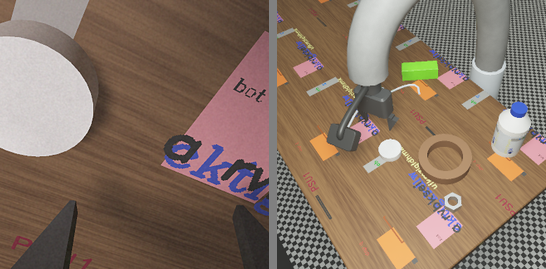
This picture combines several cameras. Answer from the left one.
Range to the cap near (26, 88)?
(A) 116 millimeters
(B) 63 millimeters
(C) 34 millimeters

A

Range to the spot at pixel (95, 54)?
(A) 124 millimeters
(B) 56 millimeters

A

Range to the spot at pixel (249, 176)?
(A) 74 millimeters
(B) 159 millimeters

B

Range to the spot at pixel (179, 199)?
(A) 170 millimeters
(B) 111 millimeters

A

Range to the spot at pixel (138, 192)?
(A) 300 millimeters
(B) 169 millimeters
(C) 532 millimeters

B

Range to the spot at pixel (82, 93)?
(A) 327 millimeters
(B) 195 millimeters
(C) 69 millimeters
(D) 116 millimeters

D

